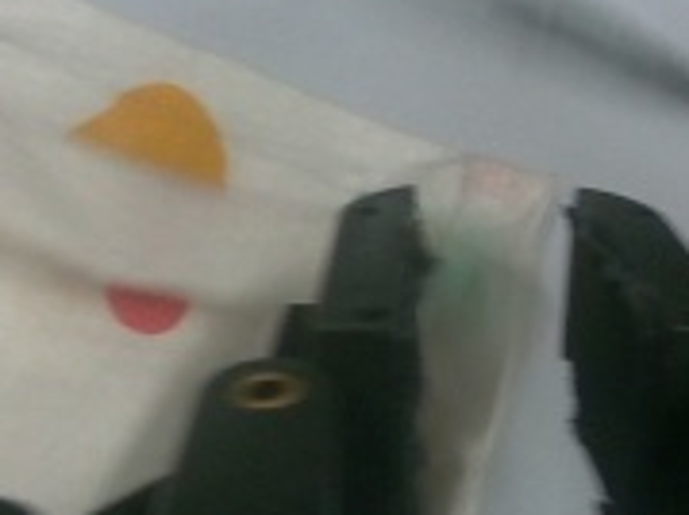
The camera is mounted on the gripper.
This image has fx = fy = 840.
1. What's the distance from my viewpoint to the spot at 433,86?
The camera is 18.2 centimeters from the spot at 433,86.
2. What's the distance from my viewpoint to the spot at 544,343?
The camera is 15.4 centimeters from the spot at 544,343.
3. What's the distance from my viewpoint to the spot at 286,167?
The camera is 16.3 centimeters from the spot at 286,167.
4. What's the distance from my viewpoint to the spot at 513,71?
The camera is 19.1 centimeters from the spot at 513,71.
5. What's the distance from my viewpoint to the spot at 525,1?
The camera is 20.4 centimeters from the spot at 525,1.
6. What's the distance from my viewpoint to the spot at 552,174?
The camera is 17.6 centimeters from the spot at 552,174.
